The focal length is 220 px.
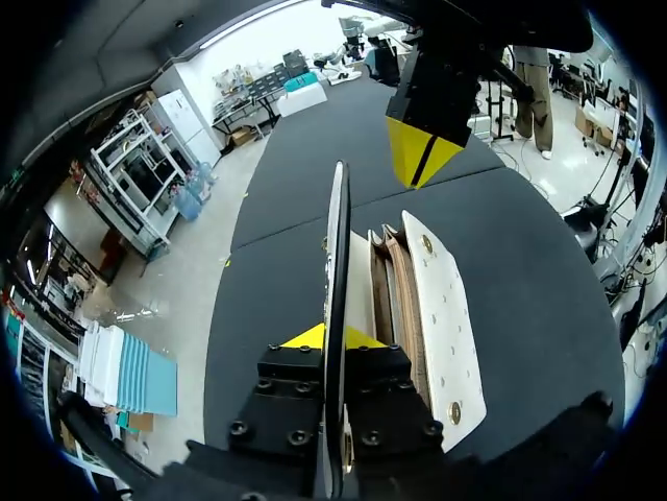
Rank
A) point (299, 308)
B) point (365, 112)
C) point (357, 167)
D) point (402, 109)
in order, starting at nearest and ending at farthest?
point (402, 109) → point (299, 308) → point (357, 167) → point (365, 112)

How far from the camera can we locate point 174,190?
2602 millimetres

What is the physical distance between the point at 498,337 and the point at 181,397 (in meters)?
1.866

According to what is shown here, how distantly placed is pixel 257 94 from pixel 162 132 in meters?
2.235

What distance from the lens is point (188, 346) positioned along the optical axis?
1353 mm

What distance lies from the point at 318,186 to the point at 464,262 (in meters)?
0.378

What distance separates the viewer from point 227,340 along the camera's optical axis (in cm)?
33.5

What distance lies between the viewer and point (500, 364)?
7.15 inches

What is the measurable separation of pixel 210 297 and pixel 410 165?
188.3 centimetres

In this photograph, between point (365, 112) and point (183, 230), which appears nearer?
point (365, 112)

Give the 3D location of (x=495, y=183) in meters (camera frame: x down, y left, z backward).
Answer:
(-0.133, -0.332, -0.347)

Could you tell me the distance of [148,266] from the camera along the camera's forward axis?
8.134 ft

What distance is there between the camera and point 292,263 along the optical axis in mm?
397

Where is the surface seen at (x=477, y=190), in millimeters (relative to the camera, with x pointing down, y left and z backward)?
(-113, -282, -353)

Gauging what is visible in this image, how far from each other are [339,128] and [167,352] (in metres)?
2.107

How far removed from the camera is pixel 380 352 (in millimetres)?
84

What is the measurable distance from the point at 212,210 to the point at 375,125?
2649 millimetres

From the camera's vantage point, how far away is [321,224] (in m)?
0.436

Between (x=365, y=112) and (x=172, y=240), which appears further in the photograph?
(x=172, y=240)

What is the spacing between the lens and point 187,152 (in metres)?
3.267

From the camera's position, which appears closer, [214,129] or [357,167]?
[357,167]

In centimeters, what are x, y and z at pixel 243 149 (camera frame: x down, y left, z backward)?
(-202.6, 184.1, -394.8)

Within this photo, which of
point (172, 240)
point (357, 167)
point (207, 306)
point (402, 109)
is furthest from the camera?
point (172, 240)
